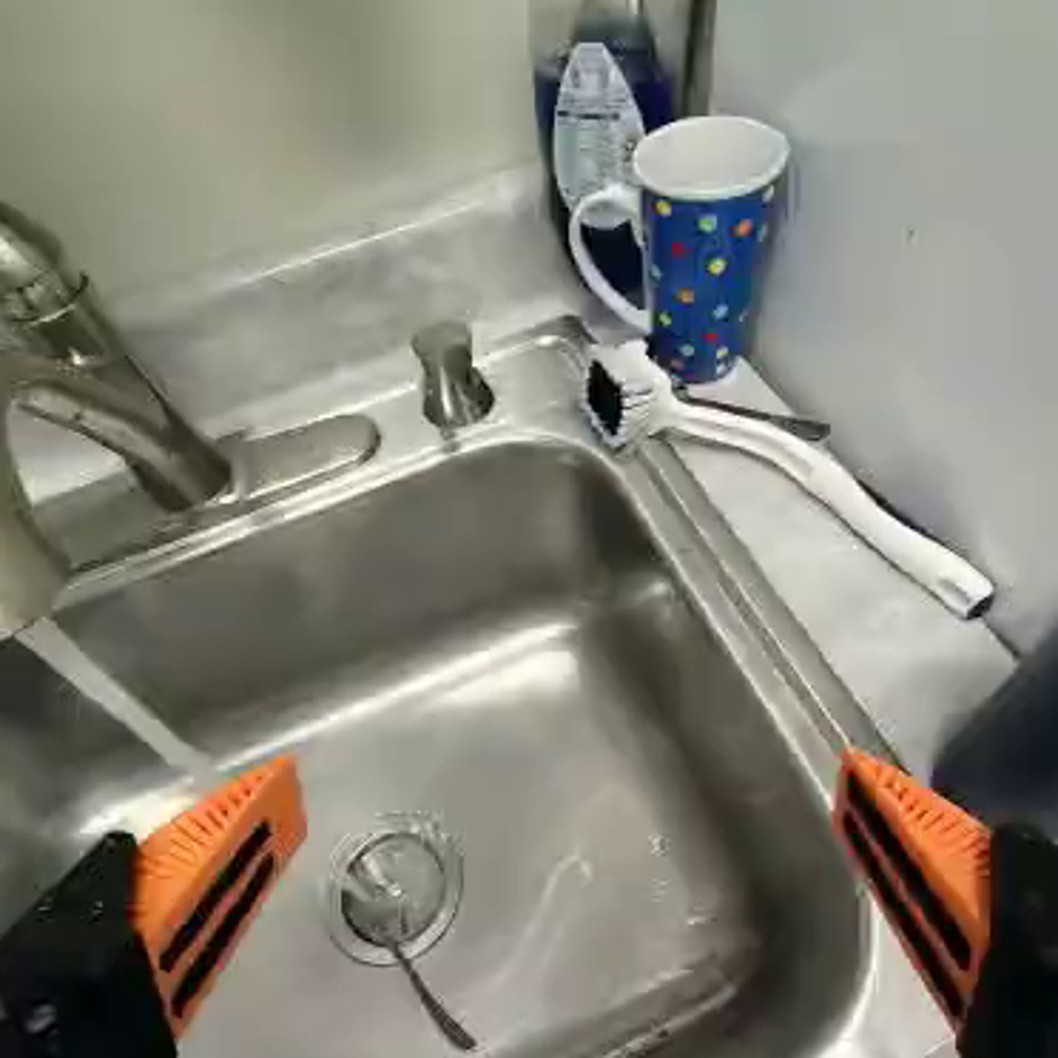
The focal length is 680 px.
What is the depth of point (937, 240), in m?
0.33
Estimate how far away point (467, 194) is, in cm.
49.2
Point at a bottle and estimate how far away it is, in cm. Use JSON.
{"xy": [601, 78], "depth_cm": 39.7}
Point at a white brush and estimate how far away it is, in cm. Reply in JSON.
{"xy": [632, 405], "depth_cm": 43.7}
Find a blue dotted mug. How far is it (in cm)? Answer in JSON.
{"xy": [709, 172], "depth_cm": 39.8}
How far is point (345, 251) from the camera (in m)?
0.48
